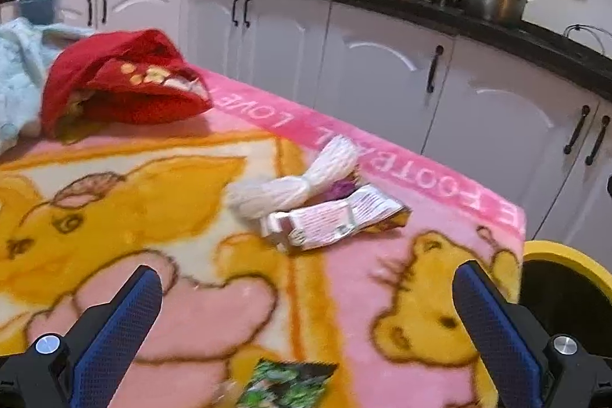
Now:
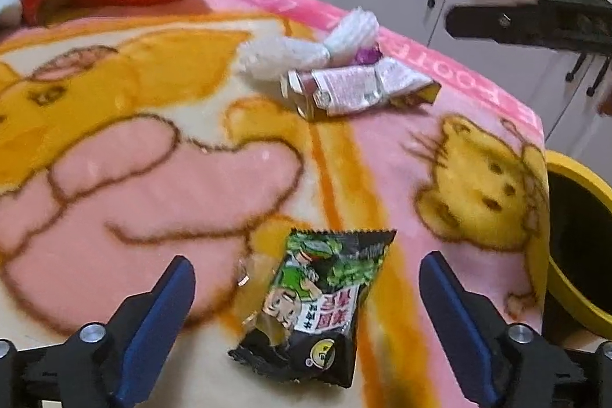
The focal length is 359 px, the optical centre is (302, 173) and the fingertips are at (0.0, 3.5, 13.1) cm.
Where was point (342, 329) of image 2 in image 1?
out of view
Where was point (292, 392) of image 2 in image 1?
out of view
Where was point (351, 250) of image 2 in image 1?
[305, 377]
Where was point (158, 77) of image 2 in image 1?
[161, 211]
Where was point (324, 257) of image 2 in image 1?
[281, 383]
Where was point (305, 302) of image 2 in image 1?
out of view
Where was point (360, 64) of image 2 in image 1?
[335, 199]
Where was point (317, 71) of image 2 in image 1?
[294, 210]
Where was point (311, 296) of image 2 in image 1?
out of view
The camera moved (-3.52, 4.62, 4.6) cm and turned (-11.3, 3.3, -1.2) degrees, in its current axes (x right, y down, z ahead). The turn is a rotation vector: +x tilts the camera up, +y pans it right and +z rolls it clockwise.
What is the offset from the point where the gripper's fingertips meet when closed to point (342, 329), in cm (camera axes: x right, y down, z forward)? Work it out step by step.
In image 1: out of view, so can't triangulate
Depth ≈ 12.0 cm
Right of the camera ≈ 1.4 cm
Down from the camera ≈ 5.6 cm
From the fingertips = (right, down, depth) - fingertips = (1.4, 5.6, 12.0) - (0.0, 3.5, 13.1) = (1.4, 2.1, -1.1) cm
If I closed now, would that point be between the fingertips? maybe
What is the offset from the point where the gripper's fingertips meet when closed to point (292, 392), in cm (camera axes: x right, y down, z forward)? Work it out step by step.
In image 1: out of view, so can't triangulate
Depth ≈ 12.0 cm
Right of the camera ≈ -0.4 cm
Down from the camera ≈ 8.5 cm
From the fingertips = (right, down, depth) - fingertips = (-0.4, 8.5, 12.0) - (0.0, 3.5, 13.1) = (-0.4, 5.0, -1.1) cm
If I closed now, would that point be between the fingertips? no
